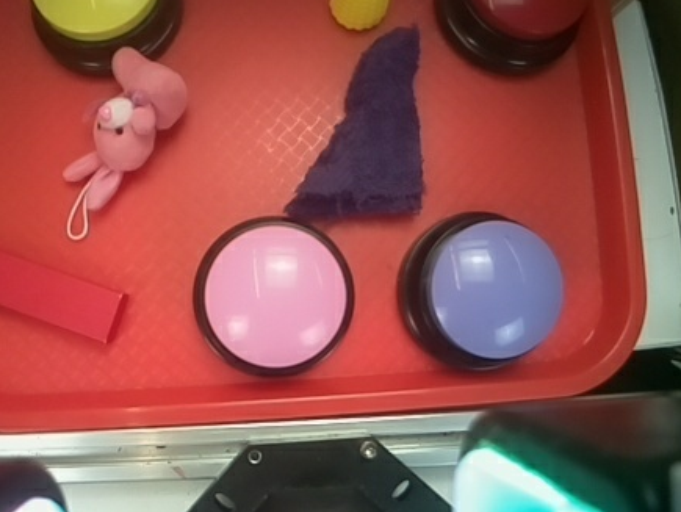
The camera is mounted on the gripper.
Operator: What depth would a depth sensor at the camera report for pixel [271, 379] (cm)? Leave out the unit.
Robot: 27.9
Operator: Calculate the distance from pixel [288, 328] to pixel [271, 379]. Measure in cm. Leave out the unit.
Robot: 4.2
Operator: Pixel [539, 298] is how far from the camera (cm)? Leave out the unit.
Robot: 27.6
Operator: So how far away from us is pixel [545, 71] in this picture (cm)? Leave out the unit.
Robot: 32.9
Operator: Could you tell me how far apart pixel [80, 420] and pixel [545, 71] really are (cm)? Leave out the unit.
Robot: 33.5
